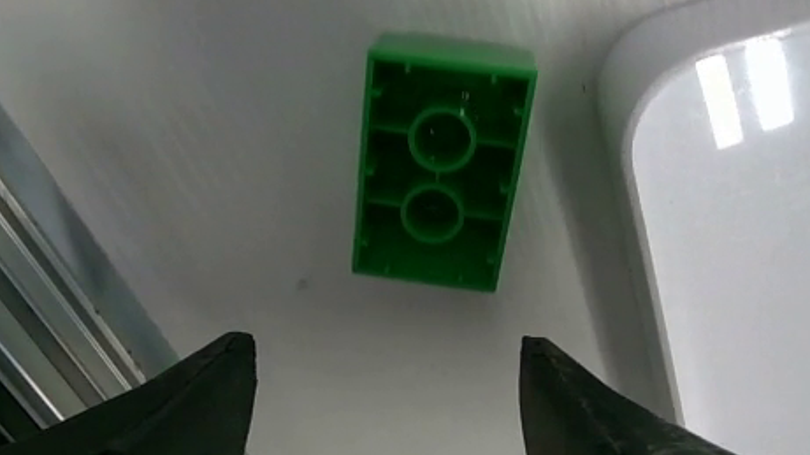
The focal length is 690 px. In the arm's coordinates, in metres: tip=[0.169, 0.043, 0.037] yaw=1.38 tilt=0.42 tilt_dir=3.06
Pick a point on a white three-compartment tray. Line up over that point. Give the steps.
White three-compartment tray: at (795, 118)
Where the gripper would land: (394, 286)
Offset right in the picture ≈ 0.086 m
Offset up in the picture ≈ 0.045 m
Picture right, in the arm's axes = (cos(yaw), sin(yaw)) = (cos(1.38), sin(1.38)) = (0.190, 0.982)
Picture up, in the arm's axes = (-sin(yaw), cos(yaw)) = (-0.982, 0.190)
Move = offset right × picture right + offset up × picture up = 0.086 × (0.190, 0.982) + 0.045 × (-0.982, 0.190) = (-0.028, 0.093) m
Goal = tip + move = (0.169, 0.043) + (-0.028, 0.093) = (0.141, 0.136) m
Distance to move = √((-0.028)² + 0.093²) = 0.097 m
Already lined up (within 0.02 m)? 0.097 ≥ 0.02, so no
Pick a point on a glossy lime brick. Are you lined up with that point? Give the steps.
Glossy lime brick: at (447, 108)
Where the gripper would land: (394, 286)
Offset right in the picture ≈ 0.012 m
Offset up in the picture ≈ 0.051 m
Picture right, in the arm's axes = (cos(yaw), sin(yaw)) = (cos(1.38), sin(1.38)) = (0.190, 0.982)
Picture up, in the arm's axes = (-sin(yaw), cos(yaw)) = (-0.982, 0.190)
Move = offset right × picture right + offset up × picture up = 0.012 × (0.190, 0.982) + 0.051 × (-0.982, 0.190) = (-0.048, 0.021) m
Goal = tip + move = (0.169, 0.043) + (-0.048, 0.021) = (0.121, 0.064) m
Distance to move = √((-0.048)² + 0.021²) = 0.052 m
Lined up (within 0.02 m)? 0.052 ≥ 0.02, so no
